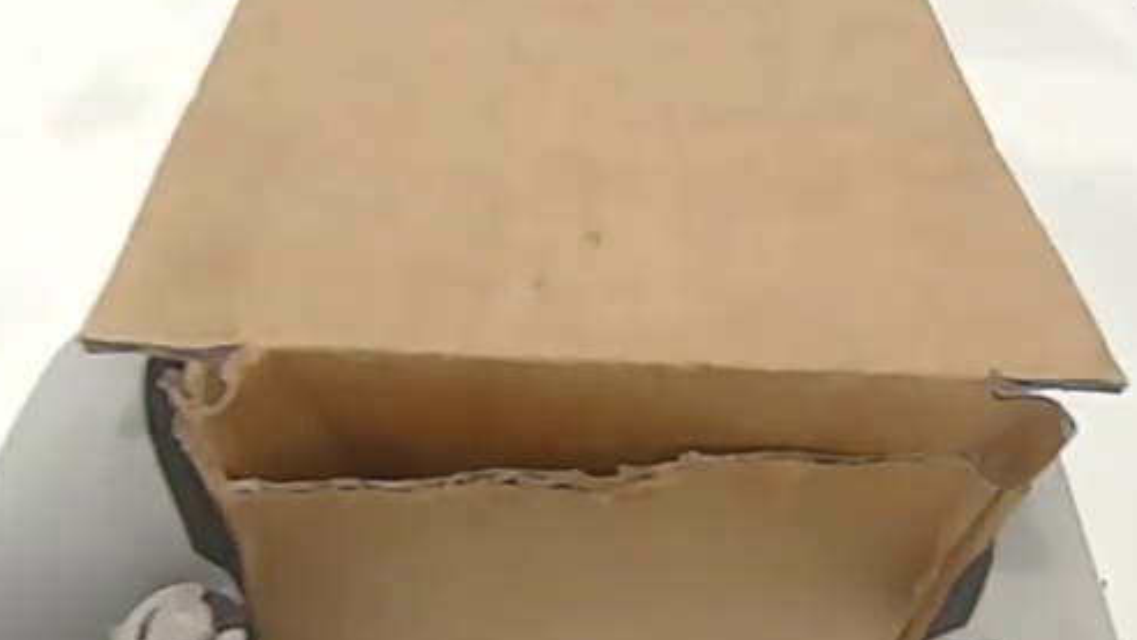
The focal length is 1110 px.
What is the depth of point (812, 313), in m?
0.092
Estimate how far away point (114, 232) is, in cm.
37.5
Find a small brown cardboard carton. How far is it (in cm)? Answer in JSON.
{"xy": [620, 317], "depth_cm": 9.0}
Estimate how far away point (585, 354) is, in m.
0.087
